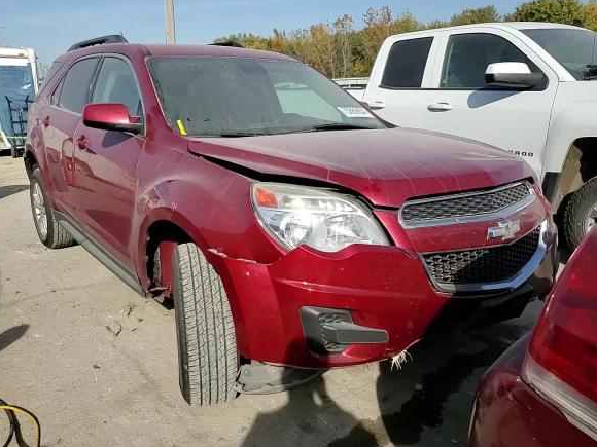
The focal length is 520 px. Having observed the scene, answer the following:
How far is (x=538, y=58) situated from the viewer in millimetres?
4611

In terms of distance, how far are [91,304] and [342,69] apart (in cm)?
2193

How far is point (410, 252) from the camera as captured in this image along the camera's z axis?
79.7 inches

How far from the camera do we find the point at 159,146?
8.91 ft

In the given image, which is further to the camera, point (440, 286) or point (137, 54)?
point (137, 54)

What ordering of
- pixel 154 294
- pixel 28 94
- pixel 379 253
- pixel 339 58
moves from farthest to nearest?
1. pixel 339 58
2. pixel 28 94
3. pixel 154 294
4. pixel 379 253

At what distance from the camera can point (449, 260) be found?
214 cm

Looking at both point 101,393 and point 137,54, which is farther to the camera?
point 137,54

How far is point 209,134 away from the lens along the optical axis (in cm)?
281

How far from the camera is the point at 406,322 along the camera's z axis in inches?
80.3

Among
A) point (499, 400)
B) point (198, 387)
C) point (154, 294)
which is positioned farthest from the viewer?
point (154, 294)

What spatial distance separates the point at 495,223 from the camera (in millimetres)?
2241

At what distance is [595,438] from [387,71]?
5436mm

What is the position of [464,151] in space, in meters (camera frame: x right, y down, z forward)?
(0.82, -0.36, 2.62)

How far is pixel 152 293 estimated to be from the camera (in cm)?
295

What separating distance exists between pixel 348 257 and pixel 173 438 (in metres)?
1.19

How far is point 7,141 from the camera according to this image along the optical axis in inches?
484

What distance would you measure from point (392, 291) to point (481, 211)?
590mm

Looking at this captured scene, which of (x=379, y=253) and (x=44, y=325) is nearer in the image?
(x=379, y=253)

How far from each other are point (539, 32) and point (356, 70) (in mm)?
19585

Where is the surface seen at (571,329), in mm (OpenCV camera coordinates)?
(559, 217, 1086)

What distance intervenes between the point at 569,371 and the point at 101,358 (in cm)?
265

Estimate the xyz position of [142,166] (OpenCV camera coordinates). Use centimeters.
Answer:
(-83, -30, 277)
